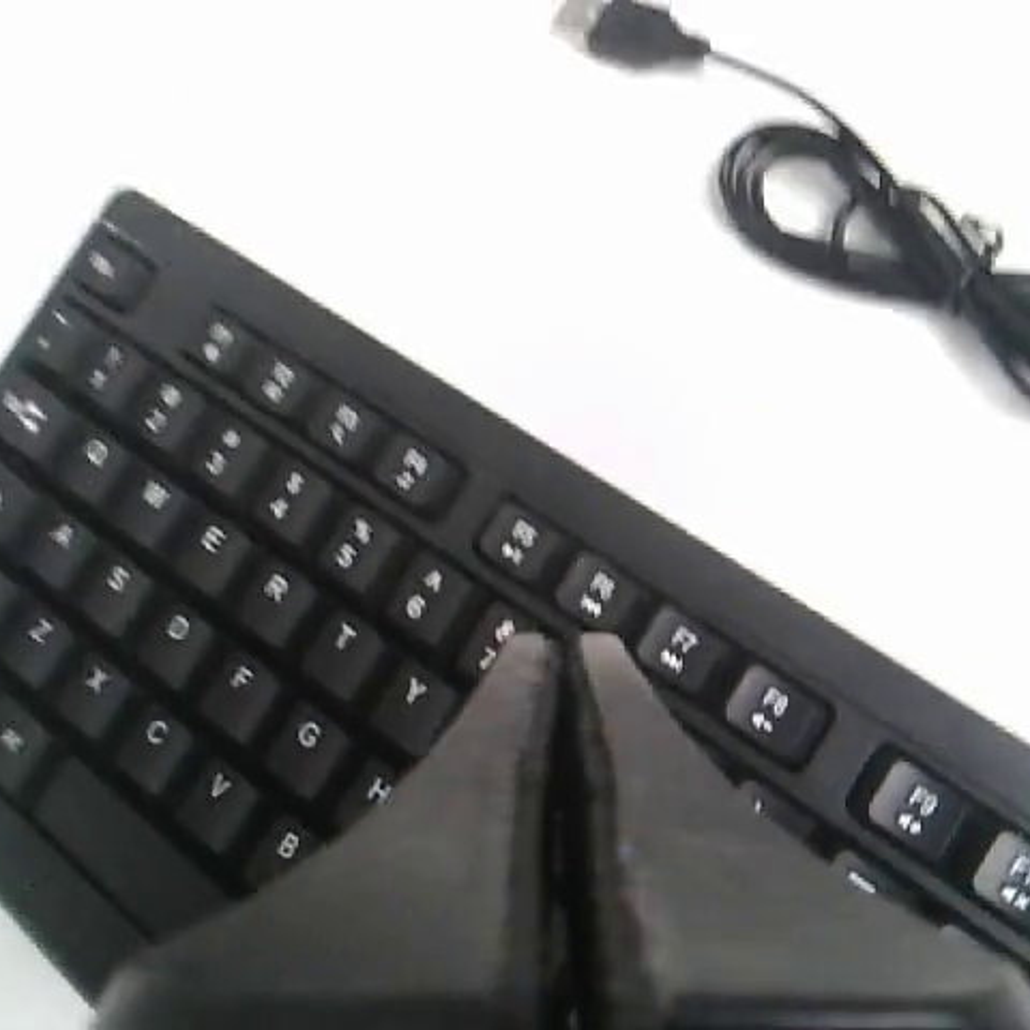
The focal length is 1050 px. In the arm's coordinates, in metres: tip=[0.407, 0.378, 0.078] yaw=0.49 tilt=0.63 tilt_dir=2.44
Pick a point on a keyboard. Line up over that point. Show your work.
Keyboard: pixel (217, 556)
Spot straight below the gripper: (673, 743)
Offset right in the picture ≈ -0.096 m
Offset up in the picture ≈ 0.037 m
Picture right, in the arm's axes = (cos(yaw), sin(yaw)) = (cos(0.49), sin(0.49)) = (0.882, 0.471)
Picture up, in the arm's axes = (-sin(yaw), cos(yaw)) = (-0.471, 0.882)
Move = offset right * picture right + offset up * picture up = -0.096 * (0.882, 0.471) + 0.037 * (-0.471, 0.882) = (-0.102, -0.013) m
New position = tip + move = (0.407, 0.378) + (-0.102, -0.013) = (0.305, 0.365) m
Length of the move = sqrt((-0.102)^2 + (-0.013)^2) = 0.103 m
Lined up before moving (within 0.02 m)? 0.103 >= 0.02, so no
